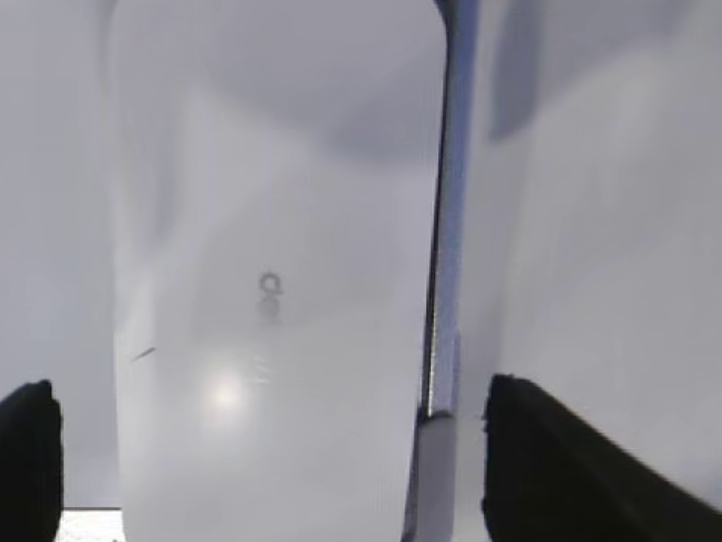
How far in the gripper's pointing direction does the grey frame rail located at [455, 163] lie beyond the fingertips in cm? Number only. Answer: 6.3
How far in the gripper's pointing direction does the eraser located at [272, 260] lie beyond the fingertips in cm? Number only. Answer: 2.7
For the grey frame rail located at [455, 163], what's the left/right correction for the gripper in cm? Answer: 4.3 to the right
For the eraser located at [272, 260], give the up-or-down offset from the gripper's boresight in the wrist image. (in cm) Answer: 1.8 up
